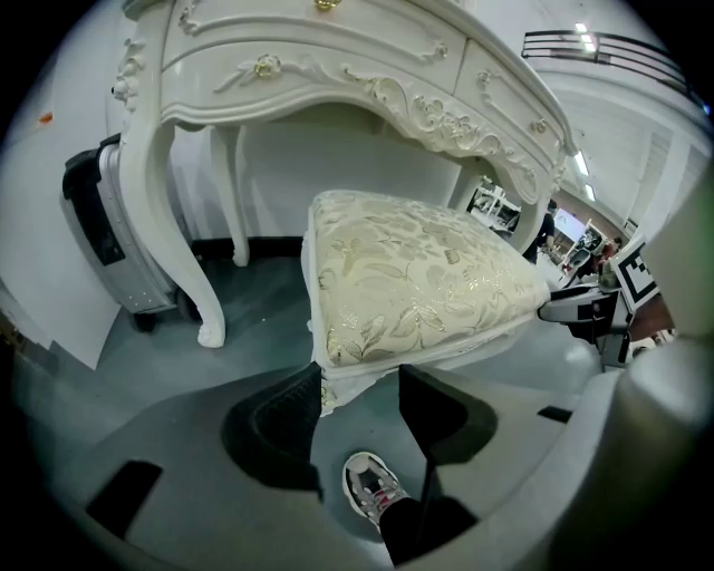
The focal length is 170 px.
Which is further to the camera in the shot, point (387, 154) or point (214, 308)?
point (387, 154)

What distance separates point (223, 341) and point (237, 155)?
60.0cm

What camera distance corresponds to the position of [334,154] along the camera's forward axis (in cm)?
50.0

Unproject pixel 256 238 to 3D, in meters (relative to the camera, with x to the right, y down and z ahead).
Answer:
(-0.448, -0.197, 0.648)

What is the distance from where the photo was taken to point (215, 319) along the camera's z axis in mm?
359

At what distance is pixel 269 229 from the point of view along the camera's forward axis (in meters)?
0.644

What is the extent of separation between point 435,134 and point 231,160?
55.7 centimetres

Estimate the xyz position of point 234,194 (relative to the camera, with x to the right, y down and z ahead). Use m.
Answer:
(-0.409, -0.292, 0.439)

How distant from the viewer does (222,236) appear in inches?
23.58

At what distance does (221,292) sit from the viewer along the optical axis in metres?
0.531

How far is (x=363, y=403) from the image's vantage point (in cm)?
38.7

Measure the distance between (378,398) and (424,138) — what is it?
1.854 feet

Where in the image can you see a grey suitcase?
(113, 234)

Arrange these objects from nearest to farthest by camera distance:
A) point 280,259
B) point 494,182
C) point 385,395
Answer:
point 385,395 < point 494,182 < point 280,259

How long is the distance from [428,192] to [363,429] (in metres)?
0.903

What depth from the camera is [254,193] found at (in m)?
0.525

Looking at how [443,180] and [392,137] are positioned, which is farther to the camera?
[443,180]

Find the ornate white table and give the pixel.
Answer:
[334,67]

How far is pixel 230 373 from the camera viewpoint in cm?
36.2
